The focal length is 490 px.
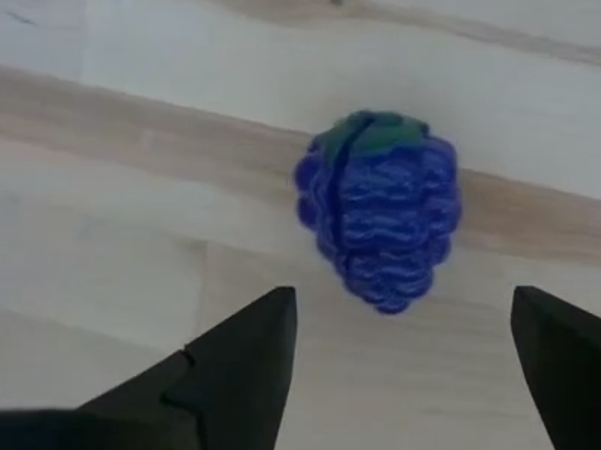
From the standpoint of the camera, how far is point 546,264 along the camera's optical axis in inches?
6.49

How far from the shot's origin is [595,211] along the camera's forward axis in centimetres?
15.8

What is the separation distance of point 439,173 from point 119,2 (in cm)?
12.8

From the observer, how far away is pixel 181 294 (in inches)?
7.72

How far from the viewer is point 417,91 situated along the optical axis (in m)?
0.163

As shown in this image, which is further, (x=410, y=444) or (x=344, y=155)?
(x=410, y=444)

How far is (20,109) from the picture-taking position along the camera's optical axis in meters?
0.194

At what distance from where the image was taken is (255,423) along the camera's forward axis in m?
0.080

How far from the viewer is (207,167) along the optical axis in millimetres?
184

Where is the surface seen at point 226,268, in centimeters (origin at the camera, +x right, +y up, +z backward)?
(-2.7, -1.7, -19.0)

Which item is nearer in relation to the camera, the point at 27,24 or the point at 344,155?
the point at 344,155

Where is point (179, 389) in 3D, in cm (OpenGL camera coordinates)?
(-1.5, -2.1, -6.5)

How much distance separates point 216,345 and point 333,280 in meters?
0.108

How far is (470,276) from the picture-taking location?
17.1 cm

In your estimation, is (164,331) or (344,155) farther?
(164,331)

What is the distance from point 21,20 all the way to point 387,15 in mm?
130

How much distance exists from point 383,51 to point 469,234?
70 millimetres

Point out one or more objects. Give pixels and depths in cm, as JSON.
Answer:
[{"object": "green cap", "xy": [398, 134], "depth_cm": 13.1}]
